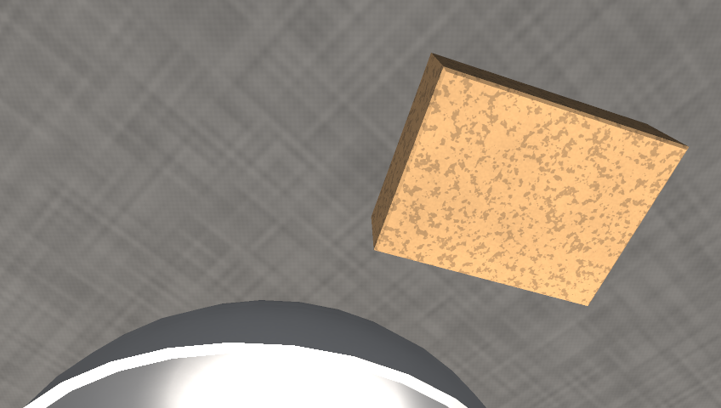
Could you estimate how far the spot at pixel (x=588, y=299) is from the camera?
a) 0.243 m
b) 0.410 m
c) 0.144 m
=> c) 0.144 m
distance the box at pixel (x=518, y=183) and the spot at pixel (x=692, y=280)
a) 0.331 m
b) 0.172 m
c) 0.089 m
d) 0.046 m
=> c) 0.089 m
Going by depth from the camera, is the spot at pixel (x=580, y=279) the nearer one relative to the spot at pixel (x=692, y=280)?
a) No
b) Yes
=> b) Yes
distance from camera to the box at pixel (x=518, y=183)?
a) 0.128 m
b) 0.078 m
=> a) 0.128 m
